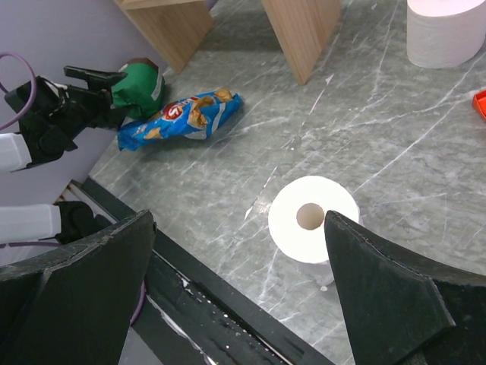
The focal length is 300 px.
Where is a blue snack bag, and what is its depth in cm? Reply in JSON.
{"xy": [194, 117], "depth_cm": 53.7}
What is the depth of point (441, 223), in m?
0.39
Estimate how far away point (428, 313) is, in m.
0.06
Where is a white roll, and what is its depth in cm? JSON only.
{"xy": [446, 30], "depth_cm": 42.4}
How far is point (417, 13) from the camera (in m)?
0.43
